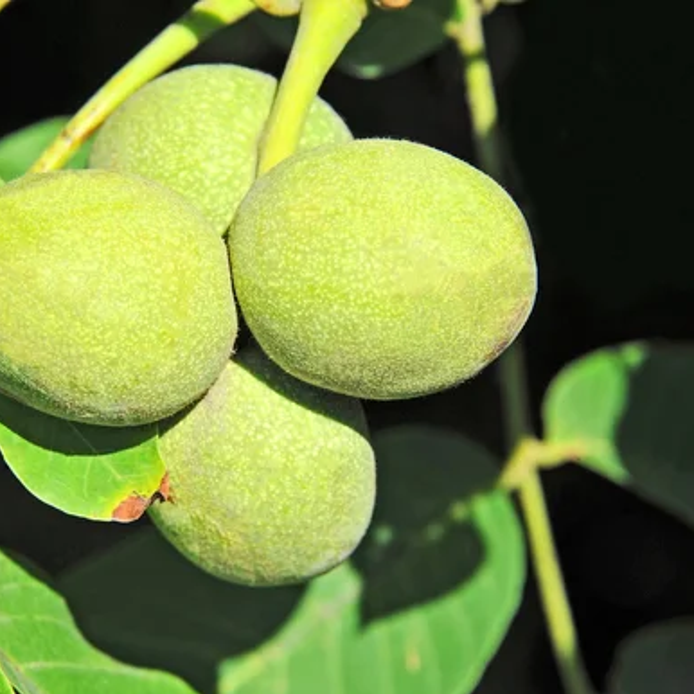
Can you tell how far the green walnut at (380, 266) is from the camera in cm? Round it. ~32 centimetres
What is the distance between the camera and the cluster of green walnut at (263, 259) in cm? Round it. ~33 centimetres
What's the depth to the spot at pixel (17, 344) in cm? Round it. ~32 centimetres
